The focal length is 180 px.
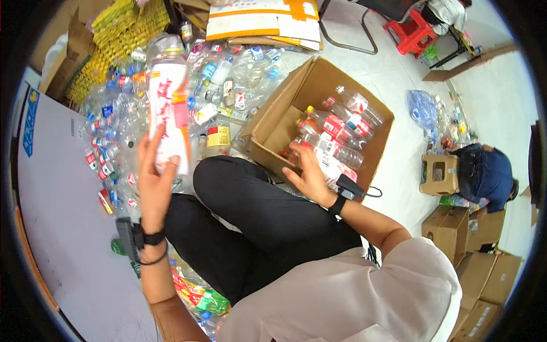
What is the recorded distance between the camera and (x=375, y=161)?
19.43 inches

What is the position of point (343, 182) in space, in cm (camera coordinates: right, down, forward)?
(15.1, 3.9, 37.4)

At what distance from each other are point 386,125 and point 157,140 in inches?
26.03

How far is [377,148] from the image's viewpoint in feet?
1.712

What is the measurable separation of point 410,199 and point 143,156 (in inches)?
57.45

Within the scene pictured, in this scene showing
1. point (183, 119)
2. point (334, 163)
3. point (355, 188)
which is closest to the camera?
point (183, 119)

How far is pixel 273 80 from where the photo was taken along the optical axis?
851 millimetres

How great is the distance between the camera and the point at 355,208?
35.7 centimetres

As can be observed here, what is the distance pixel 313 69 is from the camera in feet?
1.845

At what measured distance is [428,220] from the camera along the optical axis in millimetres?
1010

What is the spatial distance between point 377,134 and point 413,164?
791 mm

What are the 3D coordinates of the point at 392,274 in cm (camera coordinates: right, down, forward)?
(13.9, 13.1, 14.3)

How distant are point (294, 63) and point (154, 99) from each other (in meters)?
0.952

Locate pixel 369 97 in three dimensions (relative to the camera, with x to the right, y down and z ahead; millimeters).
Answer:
(327, -235, 518)

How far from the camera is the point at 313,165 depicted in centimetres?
39.3

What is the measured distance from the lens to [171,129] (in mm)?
240

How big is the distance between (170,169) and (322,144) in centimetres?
46.0

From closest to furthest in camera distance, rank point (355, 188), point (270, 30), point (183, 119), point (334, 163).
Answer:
point (183, 119) → point (355, 188) → point (334, 163) → point (270, 30)

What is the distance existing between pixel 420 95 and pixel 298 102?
113.6 cm

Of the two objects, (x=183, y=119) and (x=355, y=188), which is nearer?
(x=183, y=119)

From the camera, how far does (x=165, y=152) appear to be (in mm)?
238

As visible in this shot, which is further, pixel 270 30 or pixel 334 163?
pixel 270 30
